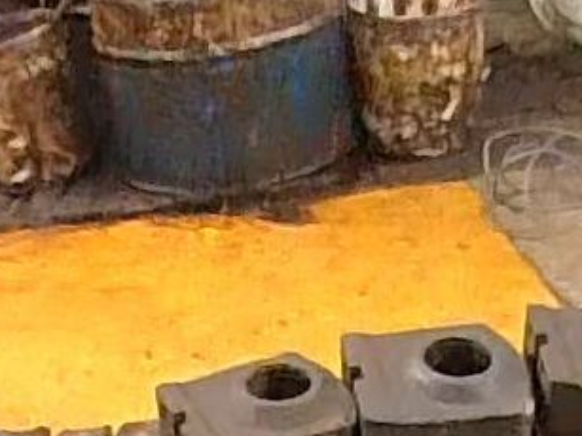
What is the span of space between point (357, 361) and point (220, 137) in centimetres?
134.8

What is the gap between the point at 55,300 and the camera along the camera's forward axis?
6.980 ft

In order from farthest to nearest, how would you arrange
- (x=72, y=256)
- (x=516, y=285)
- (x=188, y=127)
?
(x=188, y=127), (x=72, y=256), (x=516, y=285)

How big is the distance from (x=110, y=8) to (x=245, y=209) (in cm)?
54.5

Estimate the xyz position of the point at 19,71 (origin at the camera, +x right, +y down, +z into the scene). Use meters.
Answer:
(-0.627, -0.340, 2.499)

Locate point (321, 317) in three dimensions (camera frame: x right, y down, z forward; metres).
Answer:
(0.054, 0.178, 1.931)

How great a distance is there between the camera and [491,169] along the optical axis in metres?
2.37

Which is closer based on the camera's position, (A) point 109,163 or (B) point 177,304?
(B) point 177,304

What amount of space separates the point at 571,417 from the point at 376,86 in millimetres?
1450

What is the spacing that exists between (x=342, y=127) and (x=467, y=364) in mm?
1412

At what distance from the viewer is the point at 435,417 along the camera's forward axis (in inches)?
43.67

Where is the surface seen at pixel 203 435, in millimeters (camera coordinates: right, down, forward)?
(-91, 226, 1119)

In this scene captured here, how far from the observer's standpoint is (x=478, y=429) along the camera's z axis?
3.636ft

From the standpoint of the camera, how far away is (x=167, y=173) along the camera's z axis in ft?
8.35

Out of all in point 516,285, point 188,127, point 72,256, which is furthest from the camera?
point 188,127

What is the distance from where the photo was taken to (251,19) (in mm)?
2251

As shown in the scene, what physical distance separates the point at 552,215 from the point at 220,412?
1.31m

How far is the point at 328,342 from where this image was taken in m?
1.90

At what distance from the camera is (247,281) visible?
2103 mm

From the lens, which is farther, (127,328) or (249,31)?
(249,31)

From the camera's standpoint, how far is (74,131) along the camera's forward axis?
8.361ft

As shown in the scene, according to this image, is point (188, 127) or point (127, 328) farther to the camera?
point (188, 127)

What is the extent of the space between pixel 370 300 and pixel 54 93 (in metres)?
0.98
